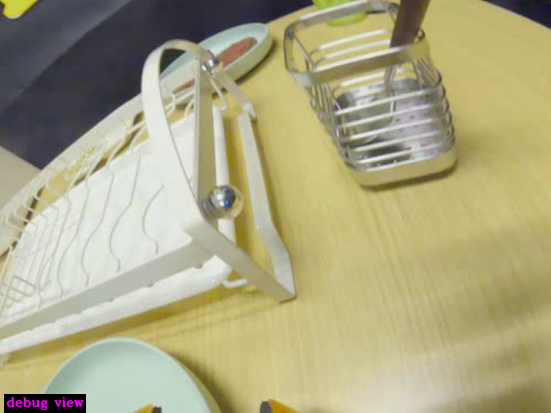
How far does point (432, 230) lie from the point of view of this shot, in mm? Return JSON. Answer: {"estimate_mm": 183}
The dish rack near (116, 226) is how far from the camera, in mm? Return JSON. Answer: {"estimate_mm": 336}
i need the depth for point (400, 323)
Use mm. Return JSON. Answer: {"estimate_mm": 154}
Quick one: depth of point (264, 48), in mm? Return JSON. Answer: {"estimate_mm": 427}
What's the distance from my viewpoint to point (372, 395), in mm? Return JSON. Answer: {"estimate_mm": 133}
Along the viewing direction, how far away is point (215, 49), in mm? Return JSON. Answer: {"estimate_mm": 554}
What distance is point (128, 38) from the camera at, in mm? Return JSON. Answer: {"estimate_mm": 626}
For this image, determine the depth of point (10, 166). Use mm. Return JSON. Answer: {"estimate_mm": 546}
